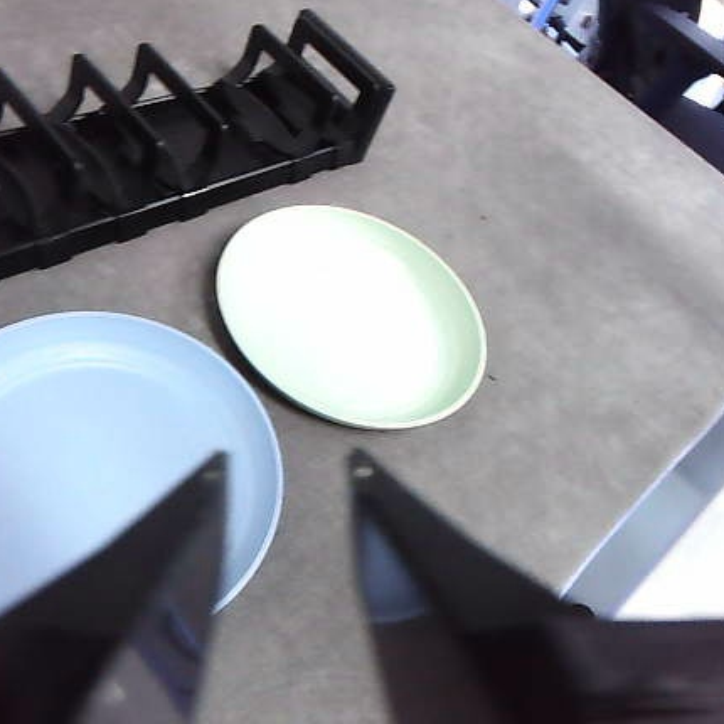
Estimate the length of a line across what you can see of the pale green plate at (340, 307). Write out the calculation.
True size ≈ 19.9 cm
Edge pixels: (238, 232), (464, 402)
Apparent size = √((464 − 238)² + (402 − 232)²) = 283 px
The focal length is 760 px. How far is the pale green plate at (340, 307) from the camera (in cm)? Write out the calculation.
Distance = focal length × true size / apparent size = 760 × 19.9 / 283 = 53.4 cm
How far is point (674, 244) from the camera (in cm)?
75.9
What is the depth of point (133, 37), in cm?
70.4
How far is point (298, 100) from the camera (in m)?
0.653
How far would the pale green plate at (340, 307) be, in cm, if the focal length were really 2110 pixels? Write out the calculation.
Distance = focal length × true size / apparent size = 2110 × 19.9 / 283 = 148.4 cm
